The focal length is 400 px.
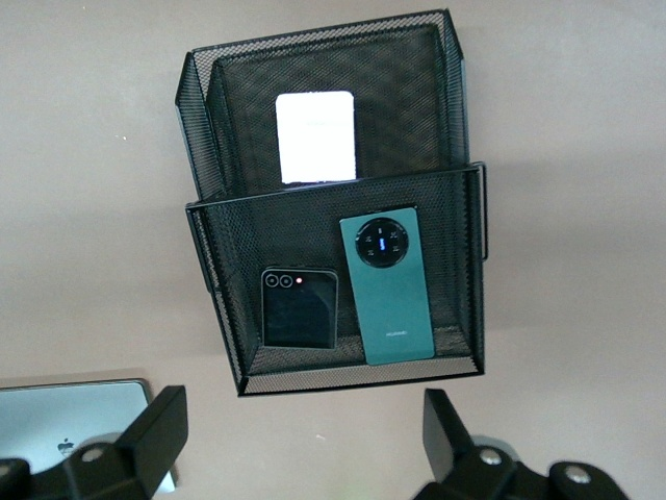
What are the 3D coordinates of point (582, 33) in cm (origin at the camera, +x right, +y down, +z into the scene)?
(26.1, -23.0, 42.2)

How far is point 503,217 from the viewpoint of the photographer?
1.598 ft

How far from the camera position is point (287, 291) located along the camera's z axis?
42.1 cm

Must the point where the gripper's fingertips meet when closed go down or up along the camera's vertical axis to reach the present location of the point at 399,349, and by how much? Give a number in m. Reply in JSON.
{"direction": "down", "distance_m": 0.036}

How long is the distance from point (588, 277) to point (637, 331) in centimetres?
10.8

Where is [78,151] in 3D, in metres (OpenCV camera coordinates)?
(-0.314, -0.122, 0.487)

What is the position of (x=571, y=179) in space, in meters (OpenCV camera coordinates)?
(0.277, -0.084, 0.469)

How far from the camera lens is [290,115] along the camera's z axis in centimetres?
45.7

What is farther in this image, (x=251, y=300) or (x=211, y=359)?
(x=211, y=359)

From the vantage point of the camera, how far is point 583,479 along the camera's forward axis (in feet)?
0.307

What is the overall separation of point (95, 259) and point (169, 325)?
0.425 ft

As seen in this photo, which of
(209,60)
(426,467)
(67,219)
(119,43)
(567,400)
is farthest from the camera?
(426,467)

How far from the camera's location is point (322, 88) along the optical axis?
0.450m

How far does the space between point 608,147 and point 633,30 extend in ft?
0.387

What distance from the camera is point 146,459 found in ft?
0.384

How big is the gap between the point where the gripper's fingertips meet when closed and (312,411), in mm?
462

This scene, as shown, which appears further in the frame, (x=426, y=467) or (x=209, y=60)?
(x=426, y=467)

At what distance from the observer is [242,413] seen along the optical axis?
59.7 centimetres

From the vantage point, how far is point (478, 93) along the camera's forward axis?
446 millimetres

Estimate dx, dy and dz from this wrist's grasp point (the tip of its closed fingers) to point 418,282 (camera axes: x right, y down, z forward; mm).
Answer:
(87, -31, 207)

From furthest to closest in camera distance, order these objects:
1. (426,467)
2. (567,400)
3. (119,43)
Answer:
(426,467)
(567,400)
(119,43)

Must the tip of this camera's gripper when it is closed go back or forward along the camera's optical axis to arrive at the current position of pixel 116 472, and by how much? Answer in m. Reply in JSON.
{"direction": "back", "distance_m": 0.064}

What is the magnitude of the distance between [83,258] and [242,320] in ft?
0.854

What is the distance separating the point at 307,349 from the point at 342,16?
0.363 meters

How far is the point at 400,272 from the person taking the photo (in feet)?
1.211

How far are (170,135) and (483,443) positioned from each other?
604mm
